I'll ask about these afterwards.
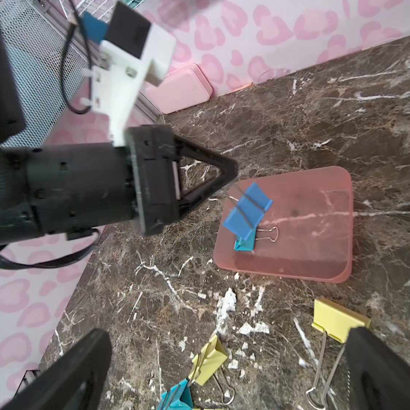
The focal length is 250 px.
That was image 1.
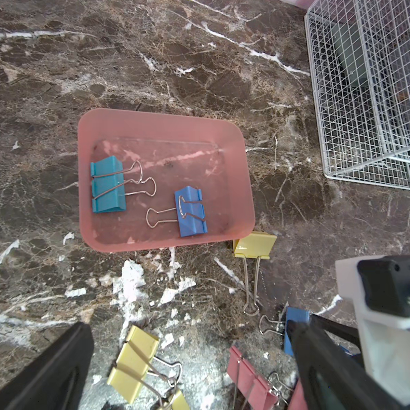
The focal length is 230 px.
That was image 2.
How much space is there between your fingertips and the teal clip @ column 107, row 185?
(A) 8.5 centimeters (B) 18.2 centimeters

B

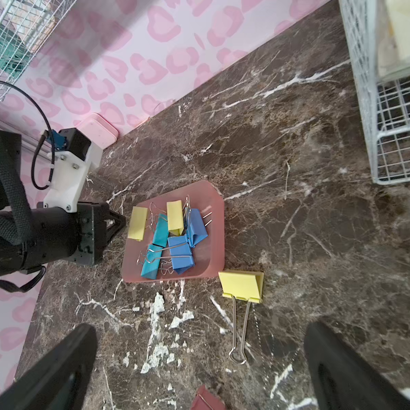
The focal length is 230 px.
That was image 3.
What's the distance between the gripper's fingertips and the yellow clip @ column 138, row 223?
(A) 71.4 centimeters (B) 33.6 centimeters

B

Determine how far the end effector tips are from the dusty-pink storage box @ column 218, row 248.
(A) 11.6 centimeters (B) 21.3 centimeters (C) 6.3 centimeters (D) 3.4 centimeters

B

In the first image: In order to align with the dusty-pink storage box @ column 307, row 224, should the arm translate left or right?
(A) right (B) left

A

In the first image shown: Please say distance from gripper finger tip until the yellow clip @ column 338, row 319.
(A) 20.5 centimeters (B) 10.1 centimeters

A

